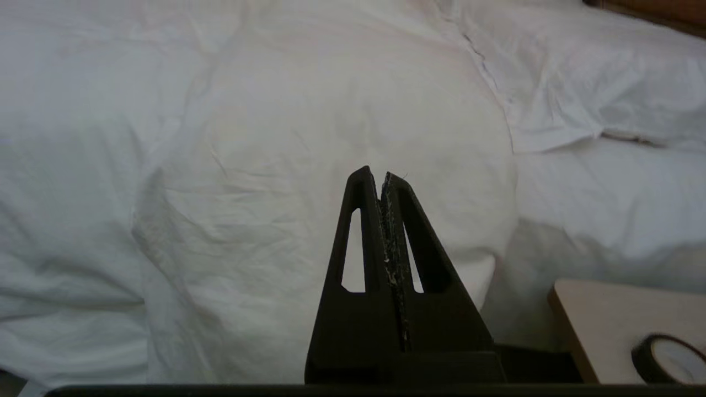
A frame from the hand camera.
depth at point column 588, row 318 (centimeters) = 37
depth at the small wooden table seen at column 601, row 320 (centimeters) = 37
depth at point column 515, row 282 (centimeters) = 45
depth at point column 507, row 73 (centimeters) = 64
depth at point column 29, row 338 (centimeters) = 44
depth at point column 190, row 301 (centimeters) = 34
